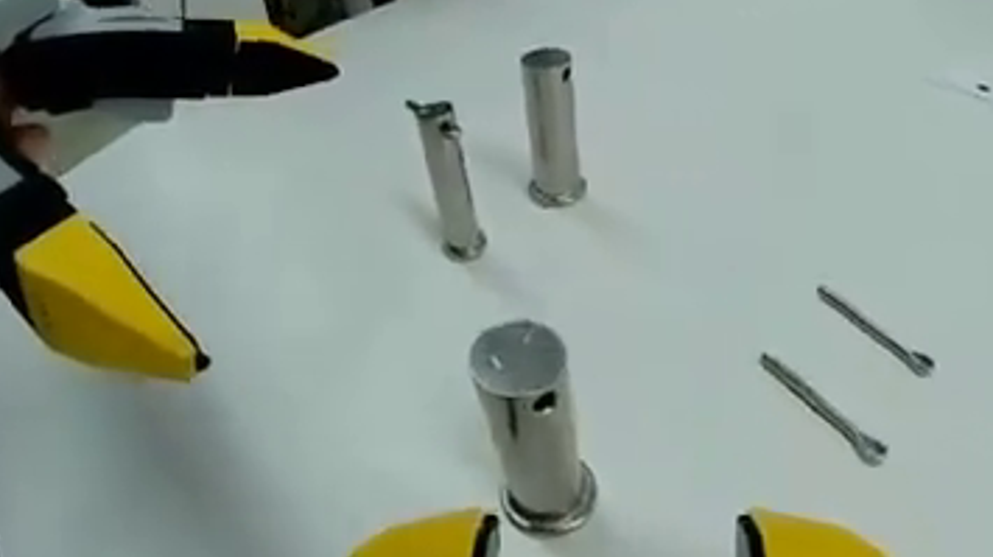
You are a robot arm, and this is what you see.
Query: How wide must the gripper open to fit around the bare grey metal pin at pixel (x=521, y=356) (meters)? Round it.
Result: 0.02 metres
Query: Give the depth of the bare grey metal pin at pixel (x=521, y=356) relative to the camera. (Unit: meters) Round it.
Result: 0.11 metres
